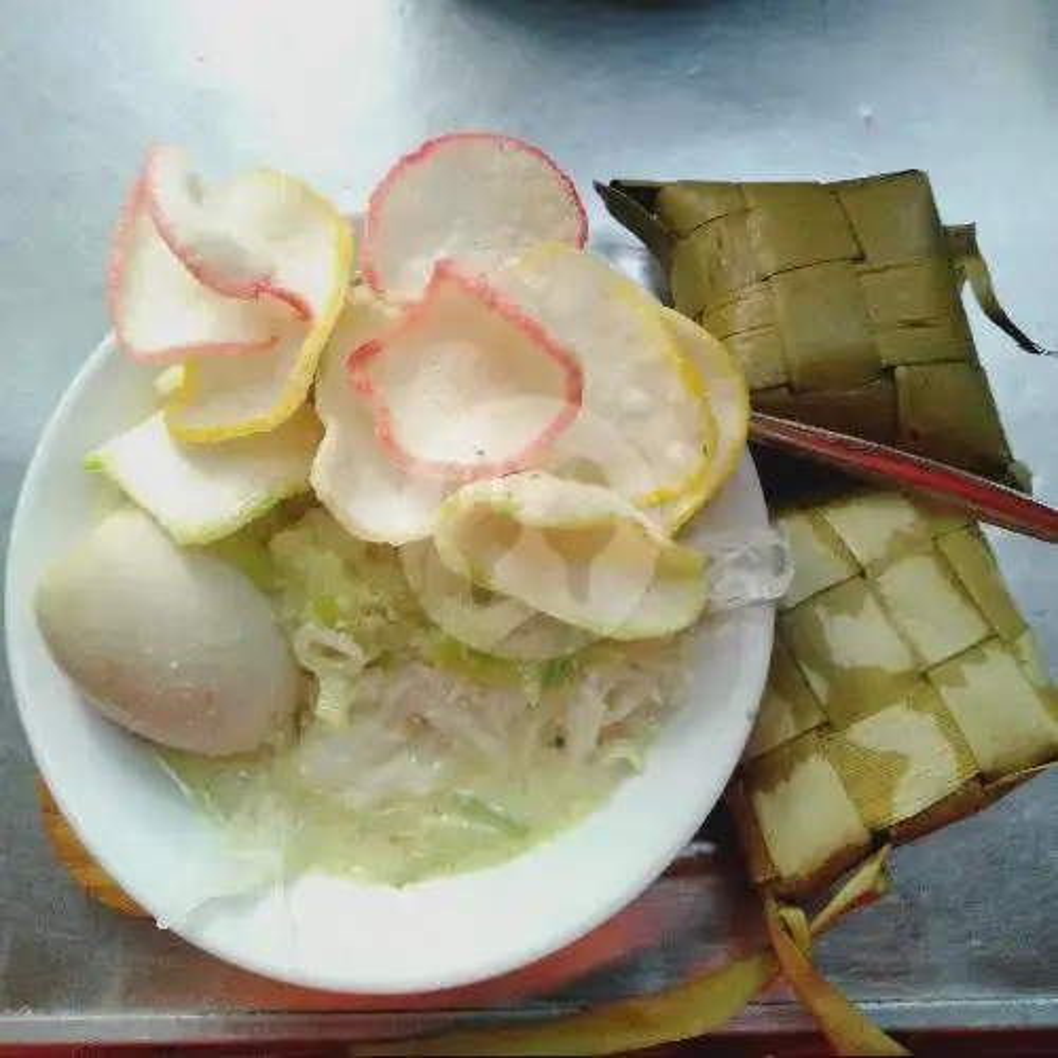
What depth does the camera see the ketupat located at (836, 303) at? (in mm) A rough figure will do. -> 524
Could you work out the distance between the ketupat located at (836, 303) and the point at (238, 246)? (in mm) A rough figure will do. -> 139
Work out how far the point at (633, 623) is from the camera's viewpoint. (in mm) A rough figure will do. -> 474
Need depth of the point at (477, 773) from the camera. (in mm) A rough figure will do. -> 498
